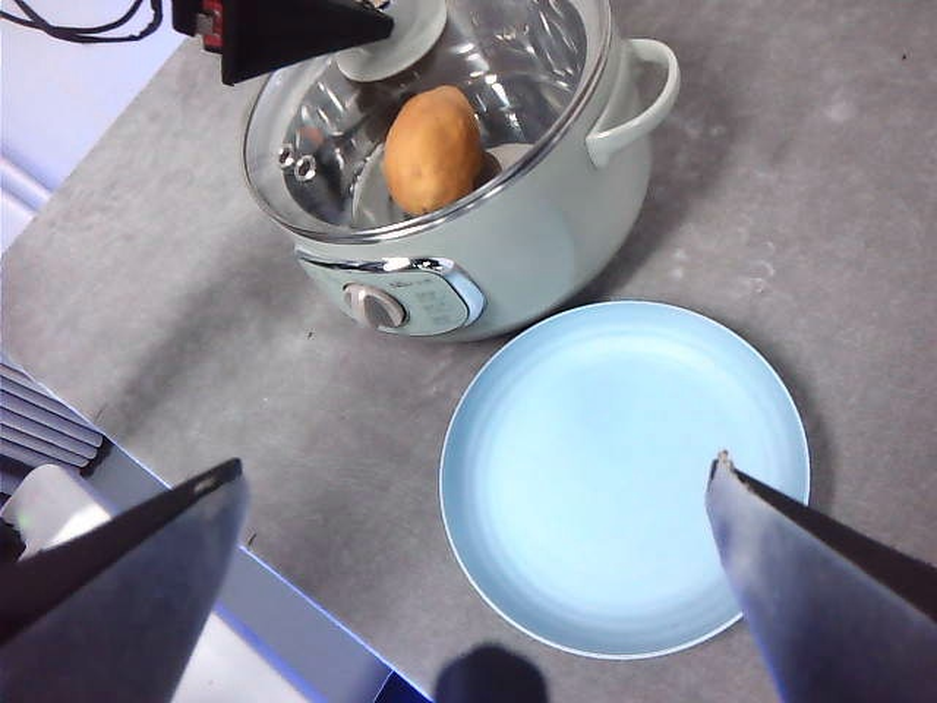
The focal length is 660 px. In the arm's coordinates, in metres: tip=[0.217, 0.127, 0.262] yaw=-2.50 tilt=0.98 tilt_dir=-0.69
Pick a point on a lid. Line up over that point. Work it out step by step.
Lid: at (524, 62)
Going straight down, the gripper lands at: (632, 655)
Gap right in the picture ≈ -0.021 m
Gap up in the picture ≈ 0.363 m
Picture right, in the arm's axes = (cos(yaw), sin(yaw)) = (cos(-2.50), sin(-2.50)) = (-0.801, -0.598)
Picture up, in the arm's axes = (-sin(yaw), cos(yaw)) = (0.598, -0.801)
Move = gap right × picture right + gap up × picture up = -0.021 × (-0.801, -0.598) + 0.363 × (0.598, -0.801) = (0.234, -0.278) m
Goal = tip + move = (0.217, 0.127) + (0.234, -0.278) = (0.451, -0.151) m
Distance to move = √(0.234² + (-0.278)²) = 0.363 m
Already lined up (within 0.02 m)? 0.363 ≥ 0.02, so no
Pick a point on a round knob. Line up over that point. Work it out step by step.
Round knob: at (375, 308)
Going straight down, the gripper lands at: (632, 655)
Gap right in the picture ≈ -0.119 m
Gap up in the picture ≈ 0.181 m
Picture right, in the arm's axes = (cos(yaw), sin(yaw)) = (cos(-2.50), sin(-2.50)) = (-0.801, -0.598)
Picture up, in the arm's axes = (-sin(yaw), cos(yaw)) = (0.598, -0.801)
Move = gap right × picture right + gap up × picture up = -0.119 × (-0.801, -0.598) + 0.181 × (0.598, -0.801) = (0.204, -0.074) m
Goal = tip + move = (0.217, 0.127) + (0.204, -0.074) = (0.421, 0.053) m
Distance to move = √(0.204² + (-0.074)²) = 0.217 m
Already lined up (within 0.02 m)? 0.217 ≥ 0.02, so no
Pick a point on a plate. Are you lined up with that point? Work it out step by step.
Plate: at (590, 428)
Going straight down, the gripper lands at: (632, 655)
Gap right in the picture ≈ -0.010 m
Gap up in the picture ≈ 0.125 m
Picture right, in the arm's axes = (cos(yaw), sin(yaw)) = (cos(-2.50), sin(-2.50)) = (-0.801, -0.598)
Picture up, in the arm's axes = (-sin(yaw), cos(yaw)) = (0.598, -0.801)
Move = gap right × picture right + gap up × picture up = -0.010 × (-0.801, -0.598) + 0.125 × (0.598, -0.801) = (0.083, -0.094) m
Goal = tip + move = (0.217, 0.127) + (0.083, -0.094) = (0.300, 0.033) m
Distance to move = √(0.083² + (-0.094)²) = 0.125 m
Lined up (within 0.02 m)? 0.125 ≥ 0.02, so no
